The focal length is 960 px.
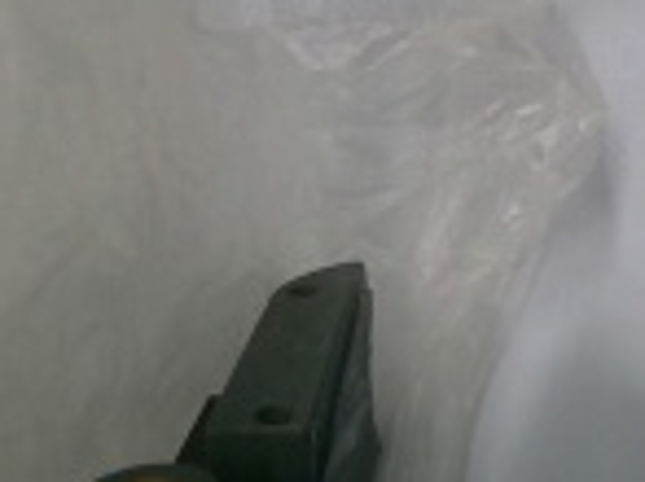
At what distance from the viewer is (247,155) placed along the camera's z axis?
0.18 meters

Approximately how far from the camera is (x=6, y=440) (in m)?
0.16

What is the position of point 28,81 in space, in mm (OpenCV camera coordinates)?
(-58, -32, 199)

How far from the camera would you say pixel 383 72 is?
6.90 inches

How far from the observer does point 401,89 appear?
0.568 feet

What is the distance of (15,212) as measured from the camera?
0.607 ft

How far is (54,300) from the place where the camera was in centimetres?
17.7

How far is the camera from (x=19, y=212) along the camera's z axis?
185 mm

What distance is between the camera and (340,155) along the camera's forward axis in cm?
17.5

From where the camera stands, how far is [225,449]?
0.254 ft

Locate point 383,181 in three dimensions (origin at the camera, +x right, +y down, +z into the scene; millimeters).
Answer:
(11, -10, 170)

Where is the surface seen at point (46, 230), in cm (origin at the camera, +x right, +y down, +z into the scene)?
(-5.0, -0.2, 18.3)
